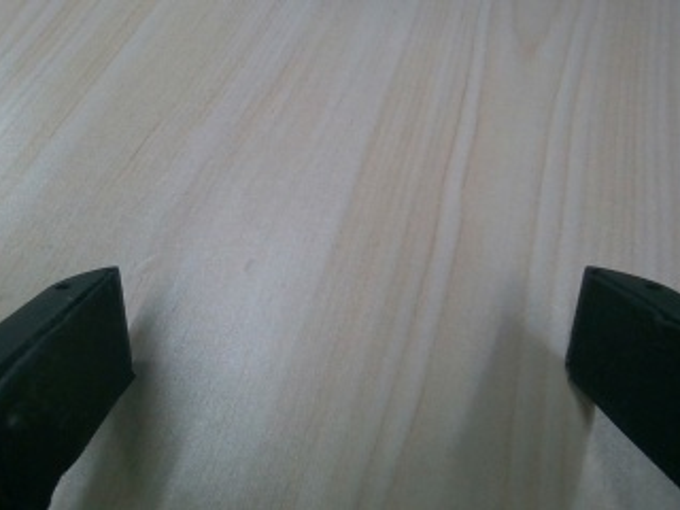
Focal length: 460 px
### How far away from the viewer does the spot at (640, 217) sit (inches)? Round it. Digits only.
5

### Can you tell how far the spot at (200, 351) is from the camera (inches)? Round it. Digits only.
4

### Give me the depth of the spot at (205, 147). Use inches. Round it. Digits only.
5

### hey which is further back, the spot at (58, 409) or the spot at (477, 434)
spot at (477, 434)

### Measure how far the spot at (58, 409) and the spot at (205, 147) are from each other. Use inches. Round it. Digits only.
3

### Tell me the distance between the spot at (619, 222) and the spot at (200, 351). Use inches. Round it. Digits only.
4

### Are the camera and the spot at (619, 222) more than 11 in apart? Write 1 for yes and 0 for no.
0

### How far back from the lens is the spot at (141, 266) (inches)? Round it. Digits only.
4

